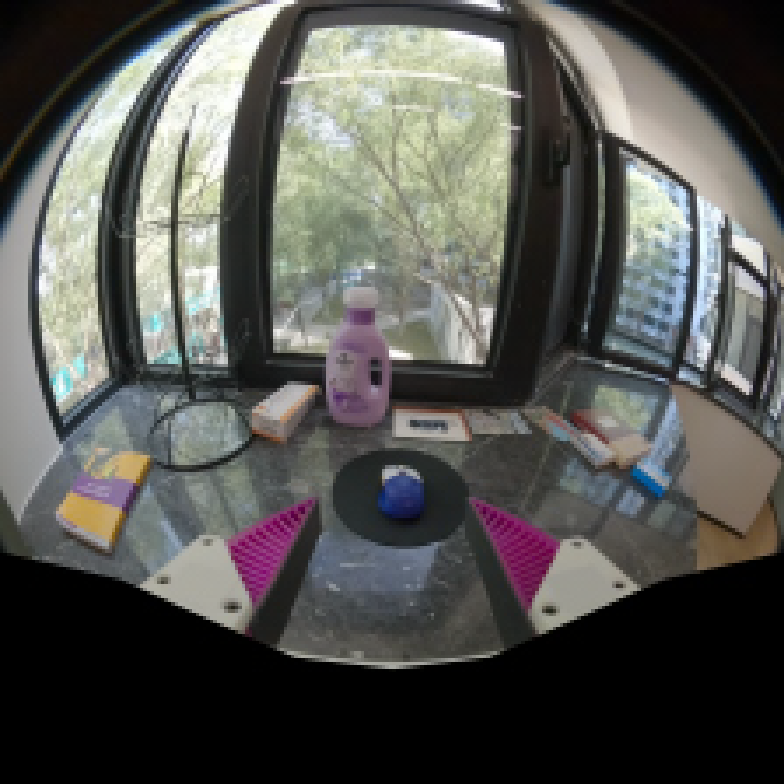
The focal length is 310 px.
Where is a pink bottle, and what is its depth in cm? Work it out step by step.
Position in the image: (351, 397)
Endpoints: (358, 288), (358, 425)
Size in pixels = 425 − 288 = 137 px
Real size ≈ 26.5 cm
Depth = focal length × real size / size in pixels = 310 × 26.5 / 137 = 60.0 cm
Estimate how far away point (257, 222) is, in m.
0.517
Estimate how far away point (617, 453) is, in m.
0.533
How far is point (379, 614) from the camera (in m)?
0.279
